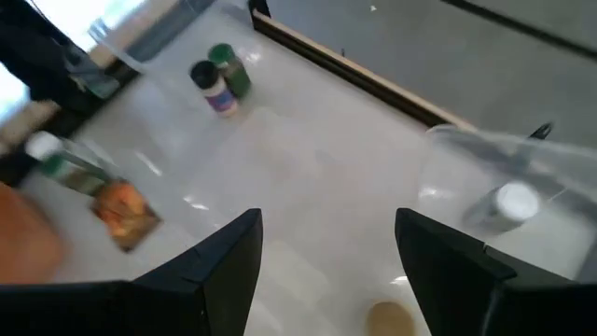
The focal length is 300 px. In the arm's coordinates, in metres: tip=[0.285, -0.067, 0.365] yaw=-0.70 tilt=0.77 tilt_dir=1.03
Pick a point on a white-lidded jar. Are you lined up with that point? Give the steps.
White-lidded jar: pixel (508, 206)
Spot straight below the gripper: (351, 279)
Error right in the image ≈ 0.190 m
Error up in the image ≈ 0.075 m
Image right, in the arm's axes = (cos(yaw), sin(yaw)) = (cos(-0.70), sin(-0.70)) = (0.765, -0.644)
Image up, in the arm's axes = (-sin(yaw), cos(yaw)) = (0.644, 0.765)
Move = error right * image right + error up * image up = 0.190 * (0.765, -0.644) + 0.075 * (0.644, 0.765) = (0.194, -0.065) m
Goal = tip + move = (0.285, -0.067) + (0.194, -0.065) = (0.479, -0.132) m
Distance to move = sqrt(0.194^2 + (-0.065)^2) = 0.205 m
Lined up (within 0.02 m)? 0.205 >= 0.02, so no
